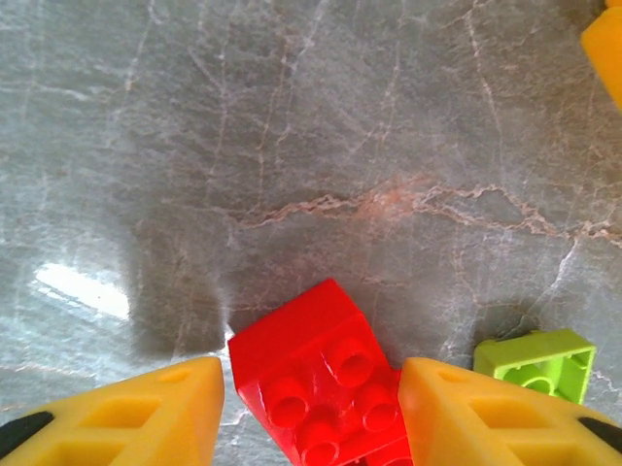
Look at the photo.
Query: How much distance separates the camera from the tilted red lego seen at (x=311, y=374) in cm?
Result: 8.5 cm
Query: is the camera less than 6 cm away from the small yellow-green lego seen at (x=536, y=361)
Write 1 for yes and 0 for no.
Result: 0
Query: The small yellow-green lego seen at (x=536, y=361) to the tilted red lego seen at (x=311, y=374), how far in cm?
Result: 6.6 cm
Query: the spot at pixel (x=391, y=334) further than 6 cm from cam
Write 1 for yes and 0 for no.
Result: 1
Query: How far into the scene is the spot at pixel (x=497, y=106), counting from the camera in cm?
Result: 9.2 cm
